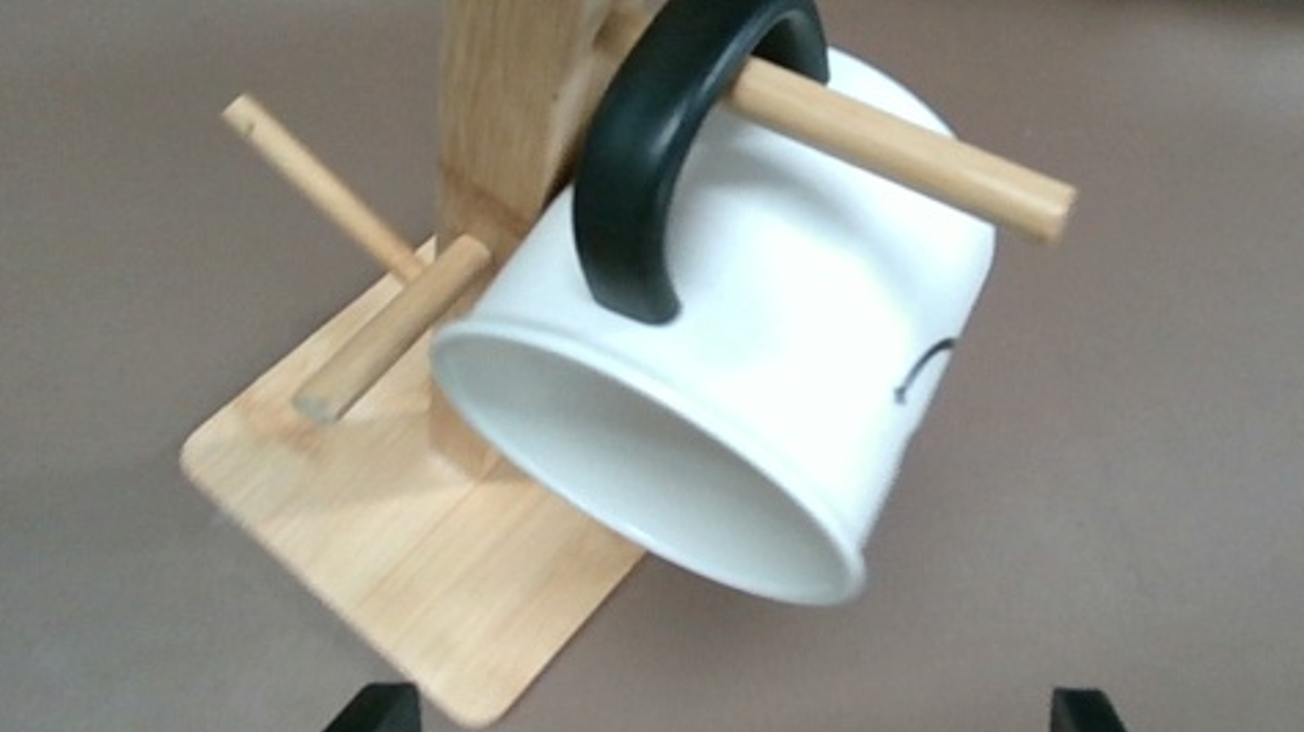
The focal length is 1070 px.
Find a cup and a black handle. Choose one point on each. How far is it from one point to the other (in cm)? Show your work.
Cup: pixel (724, 414), depth ≈ 17.4 cm
Black handle: pixel (730, 15), depth ≈ 16.3 cm
Gap across the image ≈ 6.2 cm
Depth gap = 17.4 − 16.3 = 1.1 cm
Straight-line distance = √(gap across the image² + depth gap²) = √(6.2² + 1.1²) = 6.3 cm
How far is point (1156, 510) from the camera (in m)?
0.543
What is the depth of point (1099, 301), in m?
0.579
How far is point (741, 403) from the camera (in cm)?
17.5
